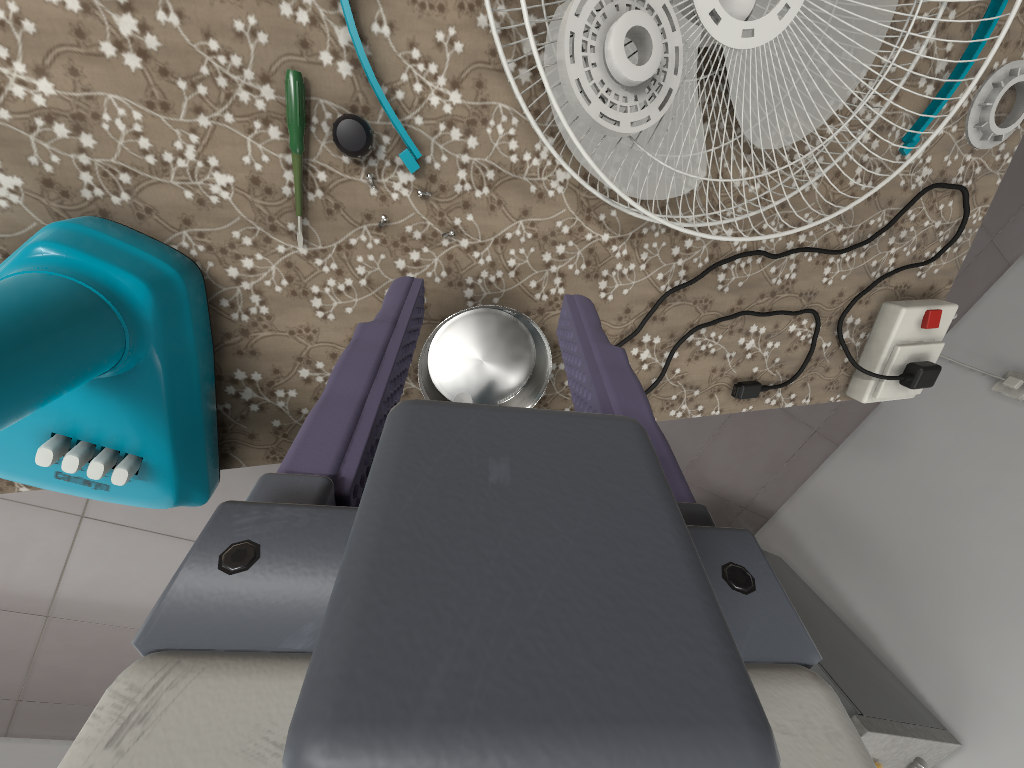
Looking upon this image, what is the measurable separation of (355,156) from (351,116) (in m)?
0.030

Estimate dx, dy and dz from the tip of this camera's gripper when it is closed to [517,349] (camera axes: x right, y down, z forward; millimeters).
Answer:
(14, -11, 340)

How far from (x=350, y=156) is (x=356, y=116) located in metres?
0.032

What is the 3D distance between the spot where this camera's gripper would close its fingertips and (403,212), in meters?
0.312

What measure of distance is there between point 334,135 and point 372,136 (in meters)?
0.032

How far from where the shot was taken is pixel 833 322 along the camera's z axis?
0.609 metres

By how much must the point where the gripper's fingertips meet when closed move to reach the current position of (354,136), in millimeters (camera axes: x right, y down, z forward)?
(-128, -183, 205)

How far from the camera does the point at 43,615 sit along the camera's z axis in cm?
140.5

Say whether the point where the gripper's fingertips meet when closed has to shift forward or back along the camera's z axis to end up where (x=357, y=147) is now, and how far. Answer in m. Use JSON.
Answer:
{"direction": "forward", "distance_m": 0.209}

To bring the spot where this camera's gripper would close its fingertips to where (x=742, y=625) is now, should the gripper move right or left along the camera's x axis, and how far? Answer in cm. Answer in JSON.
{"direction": "right", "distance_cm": 3.7}

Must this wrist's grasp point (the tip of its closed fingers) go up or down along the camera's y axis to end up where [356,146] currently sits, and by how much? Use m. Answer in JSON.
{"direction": "up", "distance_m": 0.176}

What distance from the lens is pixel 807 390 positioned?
65.6 cm

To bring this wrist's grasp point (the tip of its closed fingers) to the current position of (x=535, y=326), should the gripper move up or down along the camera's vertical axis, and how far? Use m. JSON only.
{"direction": "up", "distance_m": 0.032}

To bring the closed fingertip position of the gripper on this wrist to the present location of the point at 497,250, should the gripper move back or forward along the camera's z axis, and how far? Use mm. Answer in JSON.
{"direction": "forward", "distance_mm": 297}

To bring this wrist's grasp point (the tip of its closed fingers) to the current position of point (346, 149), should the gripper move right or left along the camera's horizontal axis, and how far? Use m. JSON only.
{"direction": "left", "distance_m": 0.136}

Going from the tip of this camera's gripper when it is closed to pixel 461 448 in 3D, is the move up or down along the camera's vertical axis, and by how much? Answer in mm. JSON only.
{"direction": "down", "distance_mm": 37}

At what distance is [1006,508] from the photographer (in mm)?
1422

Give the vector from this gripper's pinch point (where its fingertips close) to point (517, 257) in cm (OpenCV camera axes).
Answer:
(1.3, -10.8, 30.5)

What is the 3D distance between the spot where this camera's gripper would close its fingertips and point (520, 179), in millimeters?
324

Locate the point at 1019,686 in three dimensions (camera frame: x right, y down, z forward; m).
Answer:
(1.482, 0.883, 1.260)
